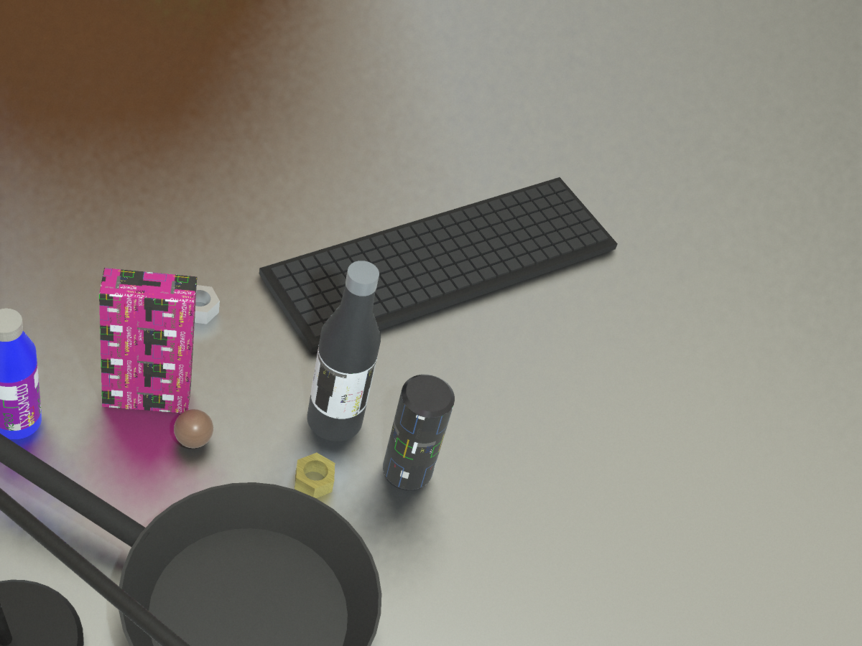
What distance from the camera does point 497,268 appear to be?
1.566 metres

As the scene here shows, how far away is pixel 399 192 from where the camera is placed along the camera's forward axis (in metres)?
1.649

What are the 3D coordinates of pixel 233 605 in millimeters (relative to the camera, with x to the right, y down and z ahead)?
(-187, 267, 1231)

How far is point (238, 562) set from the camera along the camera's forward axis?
1.262 meters

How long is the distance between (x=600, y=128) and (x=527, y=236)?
0.906ft

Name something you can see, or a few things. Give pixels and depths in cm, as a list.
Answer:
- bottle [346, 359]: 127.8 cm
- can [418, 431]: 127.6 cm

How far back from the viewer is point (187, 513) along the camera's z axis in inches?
49.40

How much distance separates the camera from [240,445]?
1356 mm

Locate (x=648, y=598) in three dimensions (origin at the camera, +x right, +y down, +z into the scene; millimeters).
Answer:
(220, 278, 1320)

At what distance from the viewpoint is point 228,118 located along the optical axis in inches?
66.35

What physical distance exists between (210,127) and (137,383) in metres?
0.460

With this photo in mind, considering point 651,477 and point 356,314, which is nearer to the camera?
point 356,314

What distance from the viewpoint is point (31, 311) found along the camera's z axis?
56.05 inches

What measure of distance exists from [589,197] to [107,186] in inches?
24.05

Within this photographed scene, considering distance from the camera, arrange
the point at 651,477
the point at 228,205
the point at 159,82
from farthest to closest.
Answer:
the point at 159,82 → the point at 228,205 → the point at 651,477

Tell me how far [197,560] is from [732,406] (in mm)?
640

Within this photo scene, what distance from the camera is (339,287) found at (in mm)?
1506

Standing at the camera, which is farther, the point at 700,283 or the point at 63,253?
the point at 700,283
